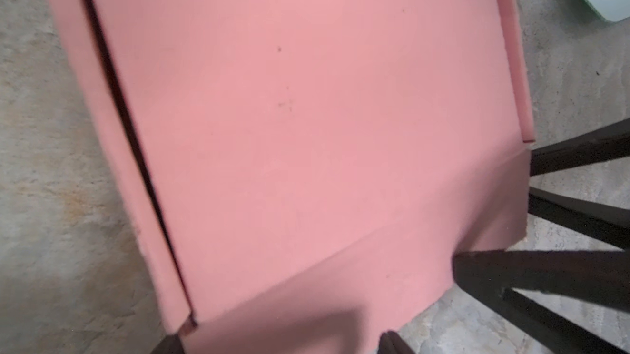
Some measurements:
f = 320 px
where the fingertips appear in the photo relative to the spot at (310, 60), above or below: below
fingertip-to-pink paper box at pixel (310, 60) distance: 7.9 cm
